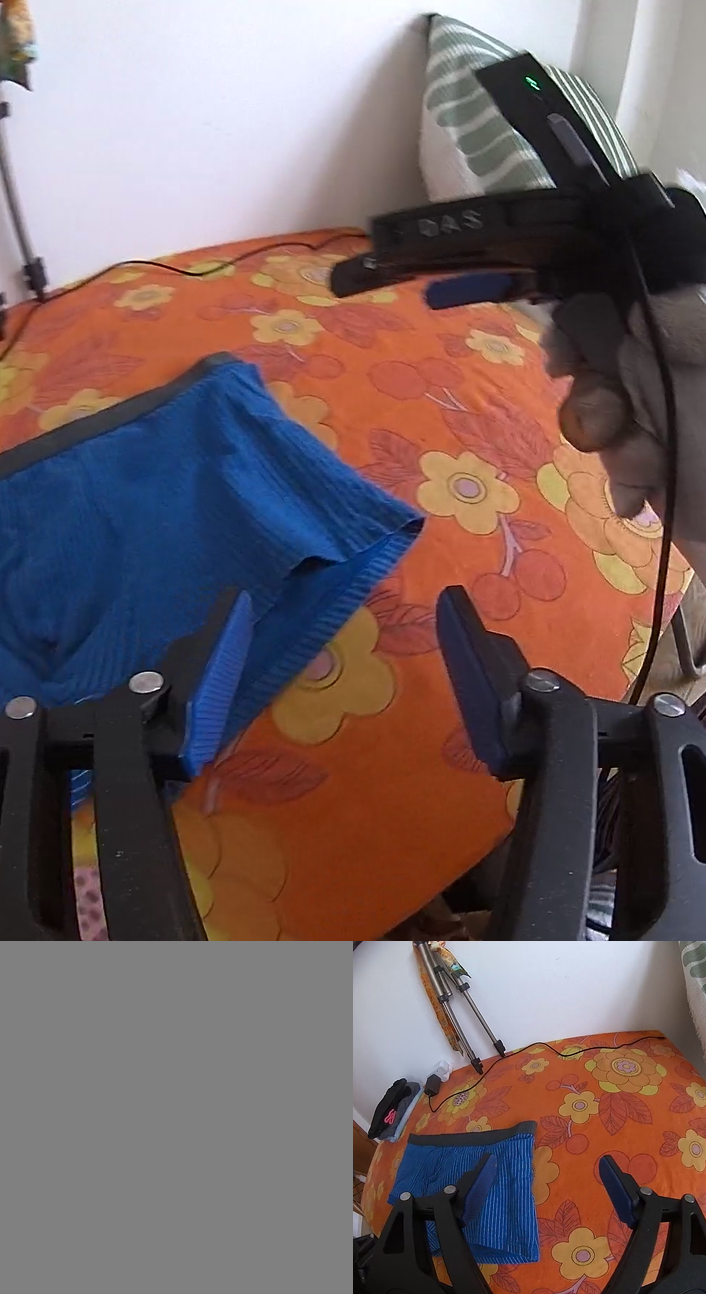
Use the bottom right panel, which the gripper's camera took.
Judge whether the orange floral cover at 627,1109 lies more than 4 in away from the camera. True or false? True
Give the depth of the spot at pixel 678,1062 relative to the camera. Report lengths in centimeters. That's 24.4 cm.
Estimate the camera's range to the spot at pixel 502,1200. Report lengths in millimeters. 206 mm from the camera.
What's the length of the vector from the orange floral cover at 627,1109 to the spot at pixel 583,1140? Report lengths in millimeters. About 89 mm, straight-line.
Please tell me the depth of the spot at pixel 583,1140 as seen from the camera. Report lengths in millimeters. It's roughly 229 mm from the lens.
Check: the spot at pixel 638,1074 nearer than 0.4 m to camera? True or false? True
